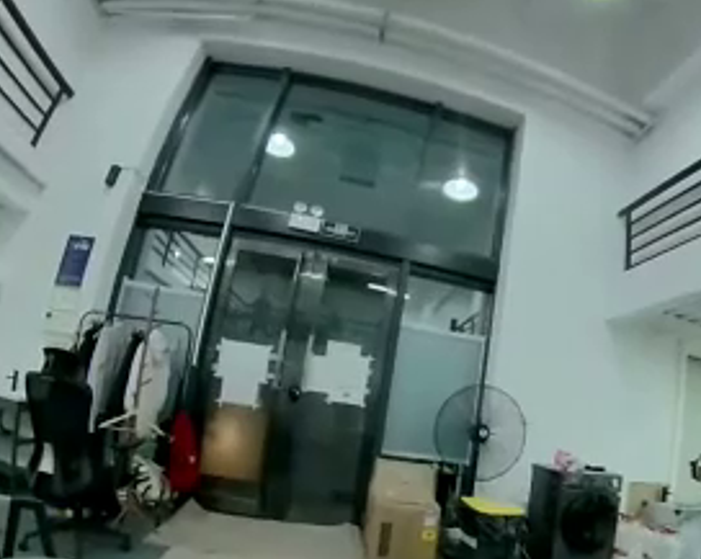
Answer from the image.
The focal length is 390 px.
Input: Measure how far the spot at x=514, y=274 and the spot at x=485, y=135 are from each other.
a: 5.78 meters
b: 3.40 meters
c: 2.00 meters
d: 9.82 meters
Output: c
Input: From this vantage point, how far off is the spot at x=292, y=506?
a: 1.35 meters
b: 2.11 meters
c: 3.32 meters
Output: c
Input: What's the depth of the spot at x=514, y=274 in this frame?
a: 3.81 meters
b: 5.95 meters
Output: a
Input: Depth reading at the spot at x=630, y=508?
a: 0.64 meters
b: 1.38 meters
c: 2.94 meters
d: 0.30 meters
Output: c
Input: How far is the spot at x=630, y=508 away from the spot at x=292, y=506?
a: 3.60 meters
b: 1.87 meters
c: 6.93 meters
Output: a
